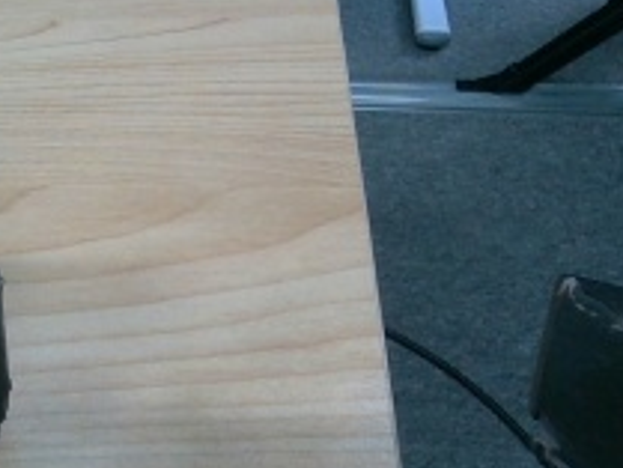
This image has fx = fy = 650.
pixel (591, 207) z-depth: 1122 mm
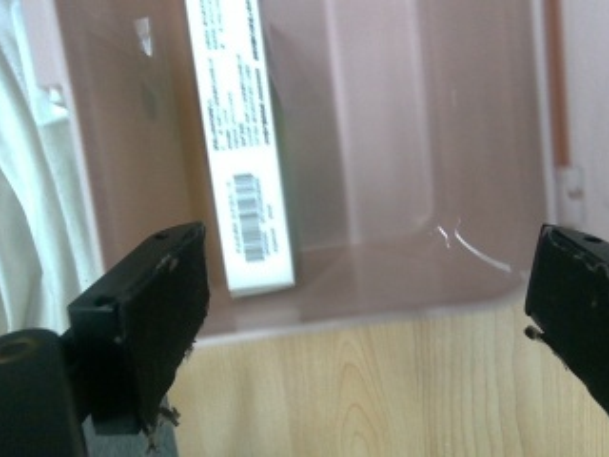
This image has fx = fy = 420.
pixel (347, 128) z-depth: 258 mm
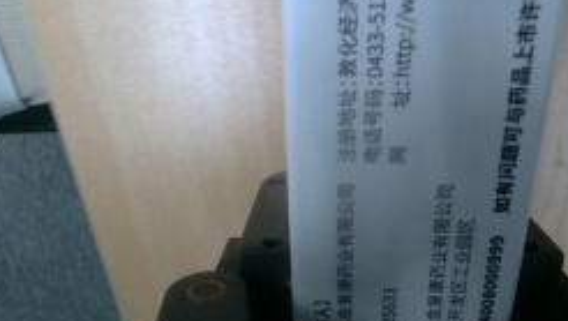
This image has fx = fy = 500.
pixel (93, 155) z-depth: 203 mm
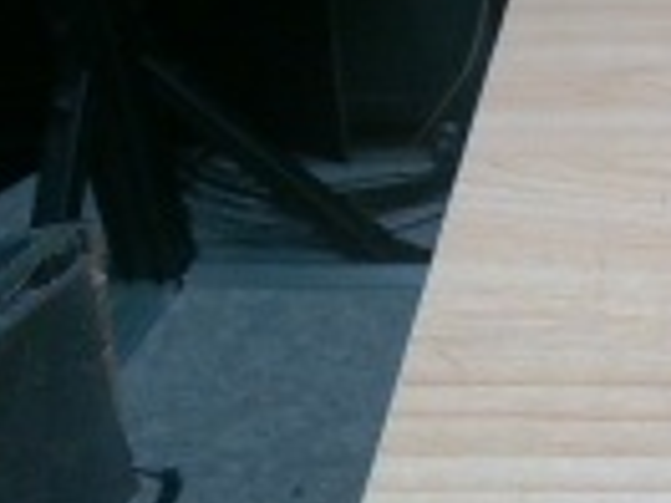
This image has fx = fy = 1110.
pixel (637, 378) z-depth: 211 mm
